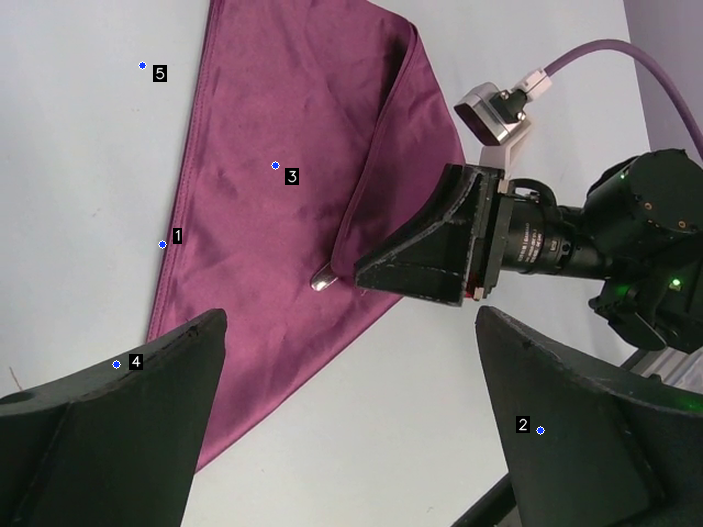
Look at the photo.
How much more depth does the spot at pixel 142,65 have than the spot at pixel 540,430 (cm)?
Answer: Around 19.9 cm.
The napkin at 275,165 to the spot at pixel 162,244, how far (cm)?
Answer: Around 10.7 cm.
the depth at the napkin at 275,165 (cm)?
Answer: Around 34.6 cm.
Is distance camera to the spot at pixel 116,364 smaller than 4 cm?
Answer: No.
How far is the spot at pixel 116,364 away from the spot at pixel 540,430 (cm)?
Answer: Around 9.7 cm.
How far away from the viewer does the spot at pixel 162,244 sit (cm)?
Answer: Around 30.3 cm.
